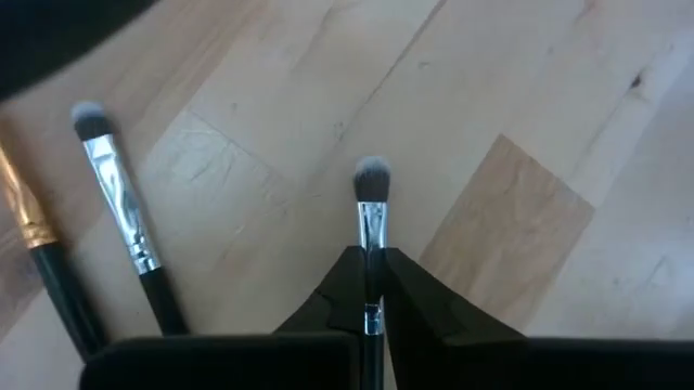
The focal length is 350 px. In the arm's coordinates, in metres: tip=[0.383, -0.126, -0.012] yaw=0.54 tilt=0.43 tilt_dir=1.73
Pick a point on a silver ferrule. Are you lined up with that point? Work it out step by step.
Silver ferrule: pixel (102, 152)
Going straight down, the gripper lands at: (381, 259)
Error right in the picture ≈ -0.078 m
Error up in the picture ≈ 0.031 m
Picture right, in the arm's axes = (cos(yaw), sin(yaw)) = (cos(0.54), sin(0.54)) = (0.858, 0.514)
Picture up, in the arm's axes = (-sin(yaw), cos(yaw)) = (-0.514, 0.858)
Move = error right × picture right + error up × picture up = -0.078 × (0.858, 0.514) + 0.031 × (-0.514, 0.858) = (-0.083, -0.013) m
New position = tip + move = (0.383, -0.126) + (-0.083, -0.013) = (0.300, -0.139) m
Length of the move = √((-0.083)² + (-0.013)²) = 0.084 m
Lined up (within 0.02 m)? 0.084 ≥ 0.02, so no
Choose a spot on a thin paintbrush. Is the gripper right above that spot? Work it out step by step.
Thin paintbrush: pixel (80, 321)
Going straight down, the gripper lands at: (381, 259)
Error right in the picture ≈ -0.083 m
Error up in the picture ≈ -0.013 m
Picture right, in the arm's axes = (cos(yaw), sin(yaw)) = (cos(0.54), sin(0.54)) = (0.858, 0.514)
Picture up, in the arm's axes = (-sin(yaw), cos(yaw)) = (-0.514, 0.858)
Move = error right × picture right + error up × picture up = -0.083 × (0.858, 0.514) + (-0.013) × (-0.514, 0.858) = (-0.065, -0.054) m
New position = tip + move = (0.383, -0.126) + (-0.065, -0.054) = (0.318, -0.180) m
Length of the move = √((-0.065)² + (-0.054)²) = 0.085 m
Lined up (within 0.02 m)? 0.085 ≥ 0.02, so no
